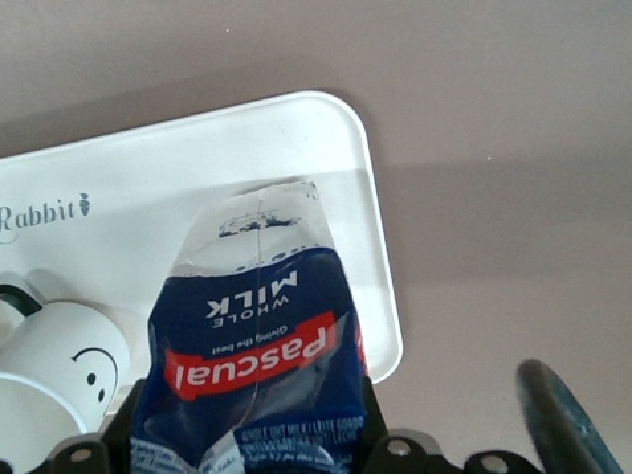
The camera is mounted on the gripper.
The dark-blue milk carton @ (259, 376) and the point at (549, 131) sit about 10.1 inches from each other.
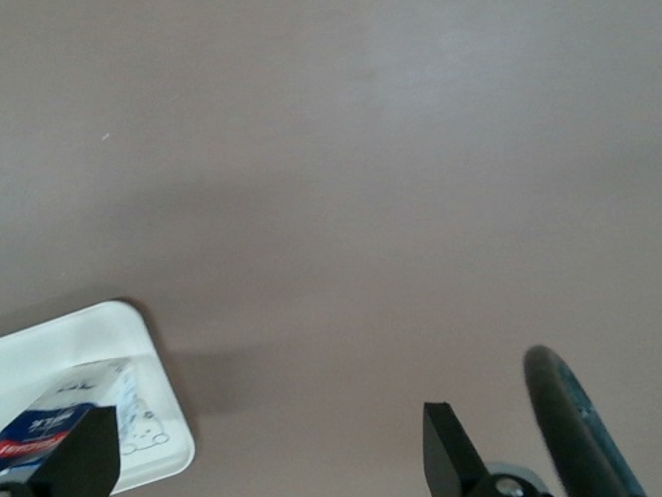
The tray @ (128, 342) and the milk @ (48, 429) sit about 5.8 inches from each other.
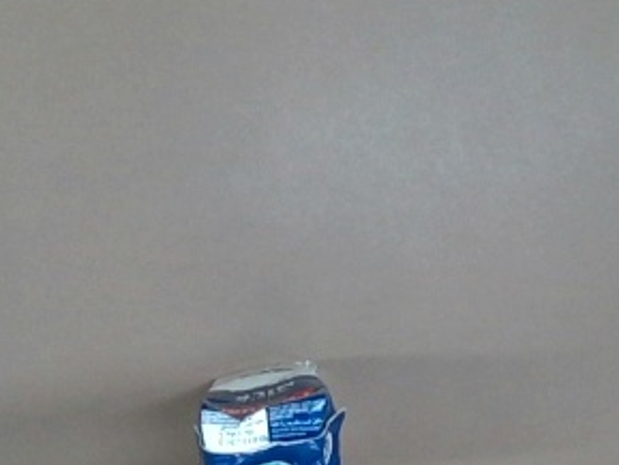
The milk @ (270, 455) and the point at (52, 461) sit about 10.6 inches from each other.
